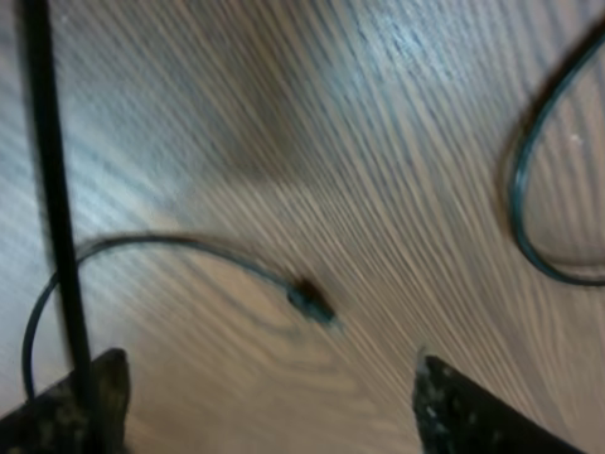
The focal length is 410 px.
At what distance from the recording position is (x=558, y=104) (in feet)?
0.485

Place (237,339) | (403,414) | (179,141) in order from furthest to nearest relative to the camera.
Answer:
(403,414) → (237,339) → (179,141)

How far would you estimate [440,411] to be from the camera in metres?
0.086

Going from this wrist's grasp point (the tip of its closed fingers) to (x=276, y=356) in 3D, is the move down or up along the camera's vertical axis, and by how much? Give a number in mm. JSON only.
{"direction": "down", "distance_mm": 33}

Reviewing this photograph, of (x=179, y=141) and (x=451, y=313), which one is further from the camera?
(x=451, y=313)

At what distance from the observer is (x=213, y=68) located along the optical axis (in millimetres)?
129

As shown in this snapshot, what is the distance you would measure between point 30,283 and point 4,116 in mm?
76

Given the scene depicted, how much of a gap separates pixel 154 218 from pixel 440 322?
5.75 inches

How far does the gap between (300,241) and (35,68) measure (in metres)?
0.111

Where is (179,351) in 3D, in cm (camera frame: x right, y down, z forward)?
(-6.3, 6.3, 20.4)

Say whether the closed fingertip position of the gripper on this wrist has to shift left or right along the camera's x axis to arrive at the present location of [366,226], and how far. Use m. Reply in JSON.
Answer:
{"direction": "right", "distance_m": 0.033}

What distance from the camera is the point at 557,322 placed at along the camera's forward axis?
0.714 ft

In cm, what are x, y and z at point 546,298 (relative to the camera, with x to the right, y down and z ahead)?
(11.9, 3.5, 20.6)

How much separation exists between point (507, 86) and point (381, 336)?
12.8cm

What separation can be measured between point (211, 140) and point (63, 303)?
107 millimetres

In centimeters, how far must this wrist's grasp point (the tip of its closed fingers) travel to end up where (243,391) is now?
14.8

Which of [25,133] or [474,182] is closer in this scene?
[25,133]

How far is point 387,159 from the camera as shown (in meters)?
0.154

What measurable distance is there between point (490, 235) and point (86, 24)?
0.170 m

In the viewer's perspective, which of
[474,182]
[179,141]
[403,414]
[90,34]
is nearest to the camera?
[90,34]

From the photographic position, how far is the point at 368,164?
0.506 ft

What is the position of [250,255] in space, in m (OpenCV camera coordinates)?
(-0.023, 0.012, 0.173)

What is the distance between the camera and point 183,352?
0.205m

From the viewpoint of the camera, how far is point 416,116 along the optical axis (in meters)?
0.145

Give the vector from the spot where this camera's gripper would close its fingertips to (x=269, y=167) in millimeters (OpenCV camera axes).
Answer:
(-6, -56, 56)

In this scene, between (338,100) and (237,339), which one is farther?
(237,339)

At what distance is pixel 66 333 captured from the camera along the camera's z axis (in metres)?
0.190
